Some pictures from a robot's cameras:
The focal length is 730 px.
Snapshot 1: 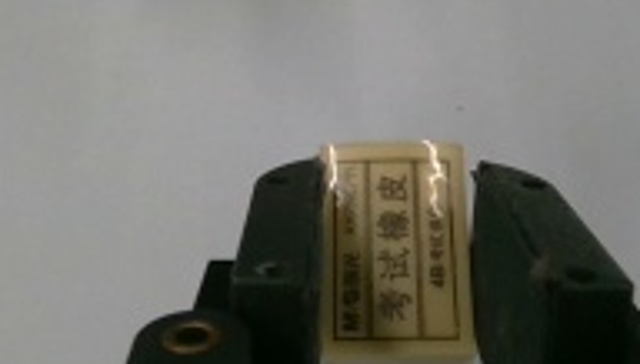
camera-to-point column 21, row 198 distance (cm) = 18.9
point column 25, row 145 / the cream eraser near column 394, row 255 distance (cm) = 14.1
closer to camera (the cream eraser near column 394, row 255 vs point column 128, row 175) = cream eraser near column 394, row 255
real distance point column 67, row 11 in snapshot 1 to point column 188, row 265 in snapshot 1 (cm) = 8.8
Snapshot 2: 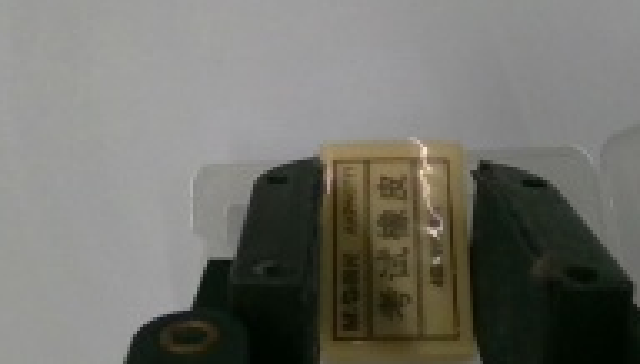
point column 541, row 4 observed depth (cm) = 16.1
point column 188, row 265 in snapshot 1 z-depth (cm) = 17.7
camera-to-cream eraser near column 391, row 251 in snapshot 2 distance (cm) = 8.7
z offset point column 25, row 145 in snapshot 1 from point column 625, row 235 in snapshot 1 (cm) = 2.7
